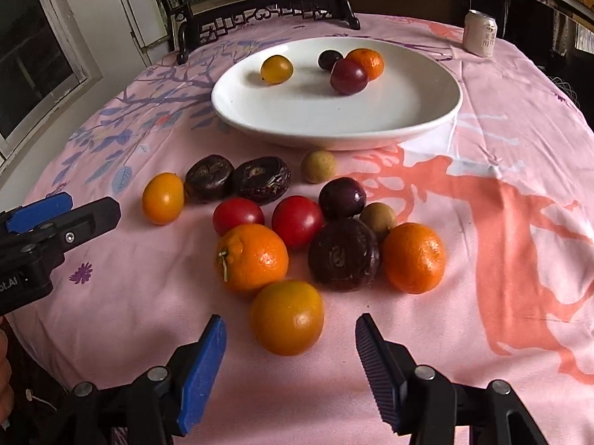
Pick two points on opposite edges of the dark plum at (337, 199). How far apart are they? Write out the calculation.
True size ~ 2.9 cm
Edges: (320, 205), (364, 191)
Size in the image = sqrt((364 - 320)**2 + (205 - 191)**2) = 46 px
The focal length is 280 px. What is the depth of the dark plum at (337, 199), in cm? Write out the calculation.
Distance from the camera = focal length * true size / size in the image = 280 * 2.9 / 46 = 17.7 cm
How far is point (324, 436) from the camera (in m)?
0.106
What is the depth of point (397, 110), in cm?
22.8
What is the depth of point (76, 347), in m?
0.136
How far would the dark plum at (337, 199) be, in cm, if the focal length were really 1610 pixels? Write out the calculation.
Distance from the camera = focal length * true size / size in the image = 1610 * 2.9 / 46 = 101.5 cm
